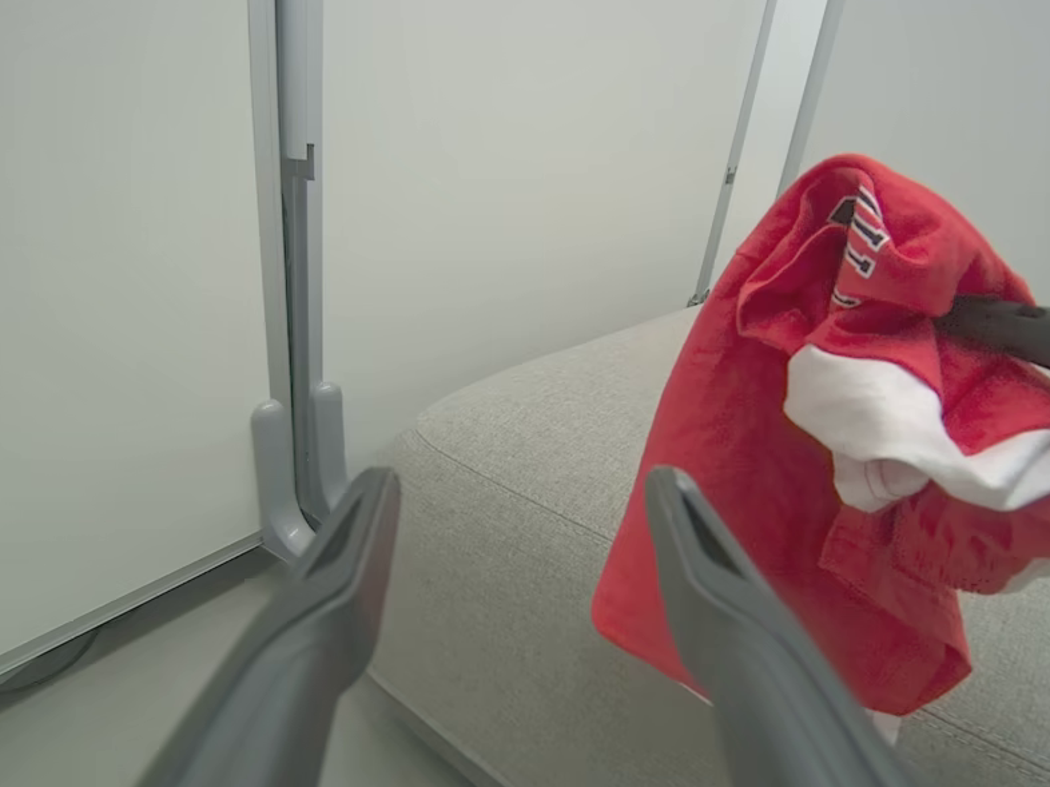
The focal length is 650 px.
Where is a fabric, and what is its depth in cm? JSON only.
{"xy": [914, 479], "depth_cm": 17.4}
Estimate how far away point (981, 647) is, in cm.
31.9
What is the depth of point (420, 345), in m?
0.864
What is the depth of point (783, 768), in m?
0.059
